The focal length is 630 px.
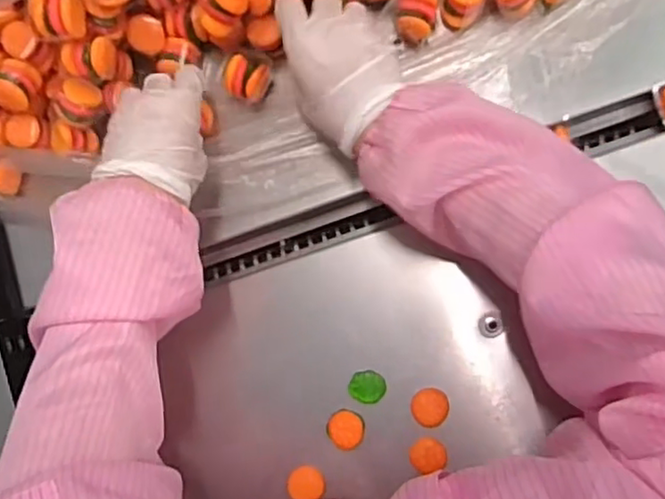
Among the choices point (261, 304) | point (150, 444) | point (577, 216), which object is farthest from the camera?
point (261, 304)

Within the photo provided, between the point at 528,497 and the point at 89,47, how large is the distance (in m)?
0.434

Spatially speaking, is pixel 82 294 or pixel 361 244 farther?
pixel 361 244

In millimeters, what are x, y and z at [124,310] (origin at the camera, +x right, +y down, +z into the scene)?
(-130, 39, 399)

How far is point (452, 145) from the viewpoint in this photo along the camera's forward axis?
41.1 cm

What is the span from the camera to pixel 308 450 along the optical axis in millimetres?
497

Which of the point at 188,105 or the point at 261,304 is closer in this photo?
the point at 188,105

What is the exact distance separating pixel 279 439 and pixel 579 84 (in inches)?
14.26

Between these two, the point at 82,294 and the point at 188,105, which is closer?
the point at 82,294

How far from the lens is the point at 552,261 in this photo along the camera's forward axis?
0.359 metres

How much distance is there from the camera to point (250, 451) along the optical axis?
50.5 centimetres

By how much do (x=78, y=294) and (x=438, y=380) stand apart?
262 millimetres

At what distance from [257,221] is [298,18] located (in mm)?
150

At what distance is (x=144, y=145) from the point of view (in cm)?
44.3

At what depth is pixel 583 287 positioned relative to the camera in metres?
0.347

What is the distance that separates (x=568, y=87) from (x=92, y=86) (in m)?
0.370

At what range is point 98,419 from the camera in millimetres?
380

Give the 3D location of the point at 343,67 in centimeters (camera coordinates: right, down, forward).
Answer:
(0.8, -12.4, 44.8)

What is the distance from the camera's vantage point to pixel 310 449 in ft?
1.631

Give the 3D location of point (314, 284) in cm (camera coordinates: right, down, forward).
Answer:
(-1.4, 2.8, 50.7)

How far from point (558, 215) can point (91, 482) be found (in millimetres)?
309

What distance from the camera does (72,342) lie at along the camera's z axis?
38.8 centimetres

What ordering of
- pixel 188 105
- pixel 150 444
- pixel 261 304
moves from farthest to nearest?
pixel 261 304, pixel 188 105, pixel 150 444
